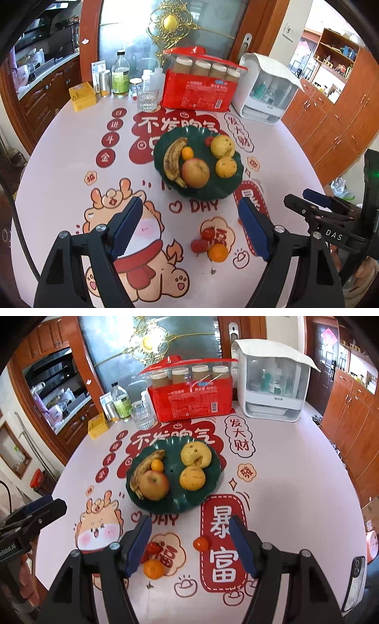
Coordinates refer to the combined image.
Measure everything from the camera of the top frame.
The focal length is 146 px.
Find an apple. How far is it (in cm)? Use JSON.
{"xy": [195, 173], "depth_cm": 29.6}
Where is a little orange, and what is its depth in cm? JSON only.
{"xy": [187, 153], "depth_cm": 35.3}
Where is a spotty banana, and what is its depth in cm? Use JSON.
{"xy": [173, 157], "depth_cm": 33.0}
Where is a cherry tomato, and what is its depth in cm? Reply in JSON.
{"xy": [209, 140], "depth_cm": 41.0}
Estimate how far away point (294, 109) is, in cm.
165.5
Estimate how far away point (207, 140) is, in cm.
41.1
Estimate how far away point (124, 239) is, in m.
0.07
